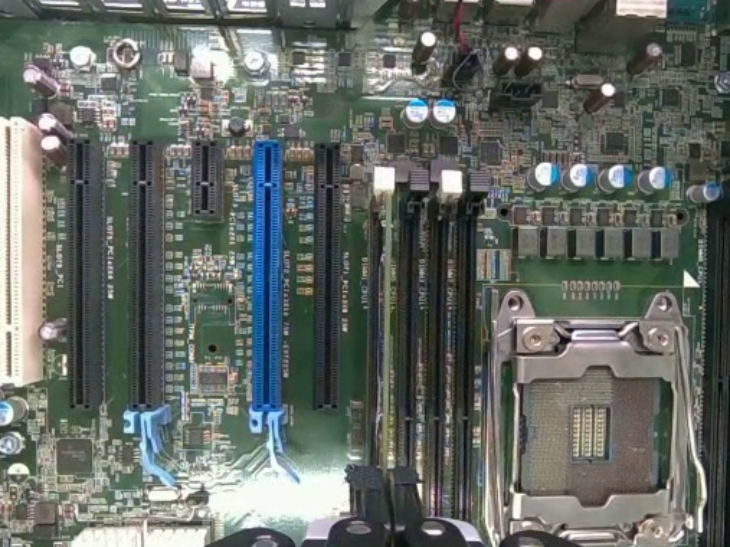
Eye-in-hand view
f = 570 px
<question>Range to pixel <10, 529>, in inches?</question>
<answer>Approximately 7 inches.</answer>
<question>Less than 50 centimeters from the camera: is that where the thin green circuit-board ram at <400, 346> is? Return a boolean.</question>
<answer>True</answer>
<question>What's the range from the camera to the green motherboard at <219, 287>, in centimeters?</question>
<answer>Approximately 20 centimeters.</answer>
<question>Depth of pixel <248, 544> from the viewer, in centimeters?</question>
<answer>Approximately 9 centimeters.</answer>
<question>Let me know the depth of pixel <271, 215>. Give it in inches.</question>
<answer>Approximately 8 inches.</answer>
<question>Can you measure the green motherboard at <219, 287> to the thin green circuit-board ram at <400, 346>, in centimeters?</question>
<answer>Approximately 7 centimeters.</answer>
